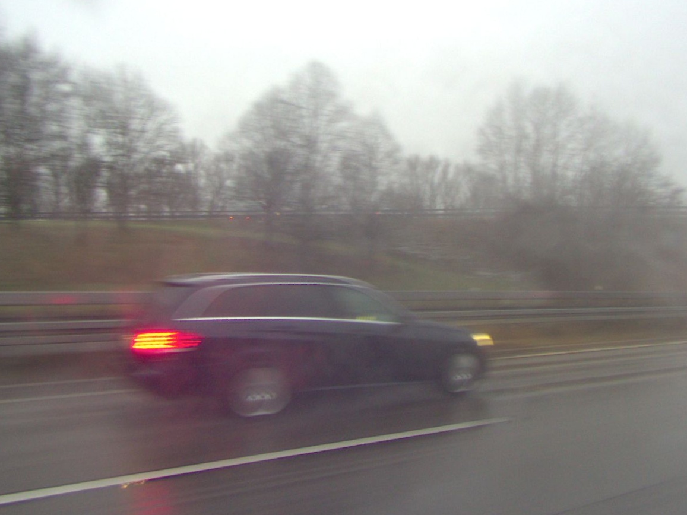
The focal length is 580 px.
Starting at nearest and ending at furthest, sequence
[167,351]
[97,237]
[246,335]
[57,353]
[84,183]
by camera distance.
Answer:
1. [57,353]
2. [167,351]
3. [246,335]
4. [84,183]
5. [97,237]

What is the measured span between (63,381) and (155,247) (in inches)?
1414

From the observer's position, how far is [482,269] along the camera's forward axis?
1984 inches

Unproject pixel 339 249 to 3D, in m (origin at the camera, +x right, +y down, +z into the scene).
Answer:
(-0.38, -0.67, 51.13)

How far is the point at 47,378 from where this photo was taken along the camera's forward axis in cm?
484

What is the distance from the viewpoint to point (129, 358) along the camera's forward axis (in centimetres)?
525

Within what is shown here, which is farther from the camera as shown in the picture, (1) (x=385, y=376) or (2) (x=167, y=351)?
(1) (x=385, y=376)

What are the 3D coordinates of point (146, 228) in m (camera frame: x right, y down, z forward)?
(-16.37, -2.36, 47.77)

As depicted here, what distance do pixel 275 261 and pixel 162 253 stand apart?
8.26 m

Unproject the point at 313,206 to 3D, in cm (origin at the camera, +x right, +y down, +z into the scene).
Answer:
(-204, -327, 3897)

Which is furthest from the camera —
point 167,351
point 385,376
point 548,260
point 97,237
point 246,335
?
point 548,260

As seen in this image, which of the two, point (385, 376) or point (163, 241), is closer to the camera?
point (385, 376)

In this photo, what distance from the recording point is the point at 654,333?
15468mm

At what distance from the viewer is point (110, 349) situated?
5147 millimetres

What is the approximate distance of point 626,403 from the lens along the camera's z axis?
7.06m

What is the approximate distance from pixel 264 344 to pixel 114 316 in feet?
4.89

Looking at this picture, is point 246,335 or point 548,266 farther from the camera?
point 548,266

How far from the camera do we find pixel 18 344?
4743 millimetres

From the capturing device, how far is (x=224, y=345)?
5.79m

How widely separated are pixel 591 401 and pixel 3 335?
20.9ft

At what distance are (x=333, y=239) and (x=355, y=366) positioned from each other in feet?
163

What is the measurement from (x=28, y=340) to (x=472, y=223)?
5439 cm

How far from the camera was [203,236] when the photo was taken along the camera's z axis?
47.2 meters
